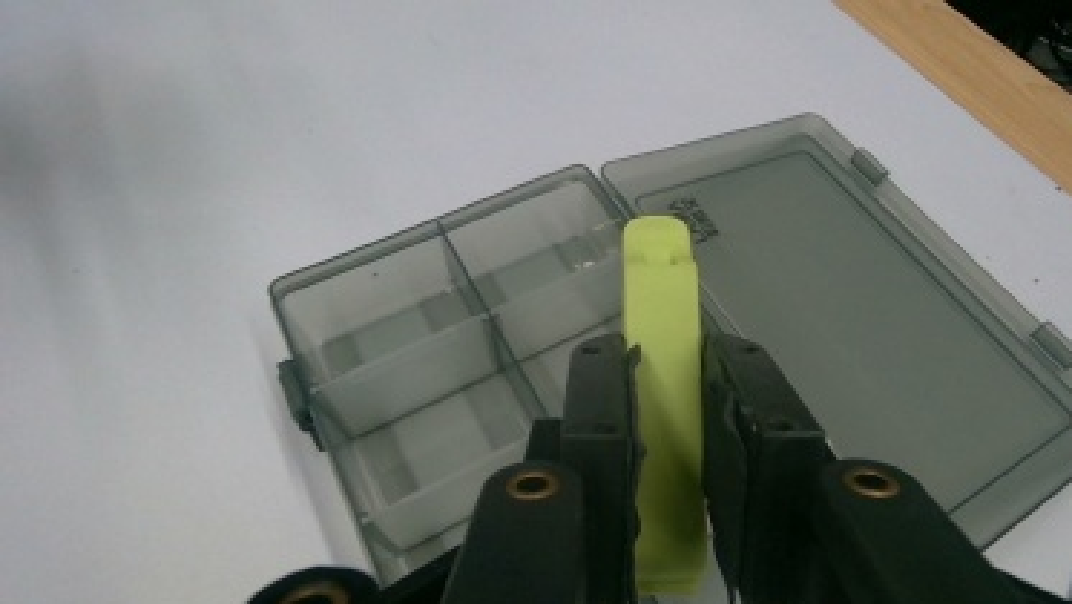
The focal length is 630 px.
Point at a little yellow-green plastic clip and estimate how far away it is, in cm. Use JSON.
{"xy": [662, 326], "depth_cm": 9.2}
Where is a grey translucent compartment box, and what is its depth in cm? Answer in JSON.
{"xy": [987, 398], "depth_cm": 24.9}
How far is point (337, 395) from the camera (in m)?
0.21
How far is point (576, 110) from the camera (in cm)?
33.4
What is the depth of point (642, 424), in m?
0.09
